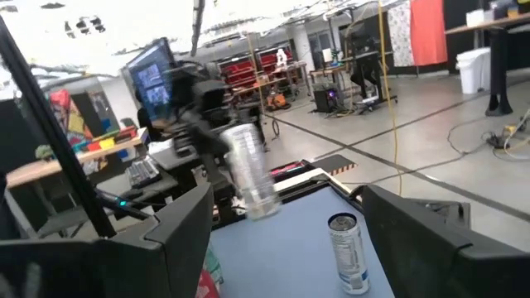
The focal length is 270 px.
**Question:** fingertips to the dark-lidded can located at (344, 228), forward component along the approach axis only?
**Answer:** 30.6cm.

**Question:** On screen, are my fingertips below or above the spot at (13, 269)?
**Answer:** Above.

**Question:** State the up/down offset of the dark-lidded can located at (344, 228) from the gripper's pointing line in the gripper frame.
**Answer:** 24.7cm down.

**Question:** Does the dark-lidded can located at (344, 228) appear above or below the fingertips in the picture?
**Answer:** Below.

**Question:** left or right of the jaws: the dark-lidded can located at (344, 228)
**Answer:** Right.

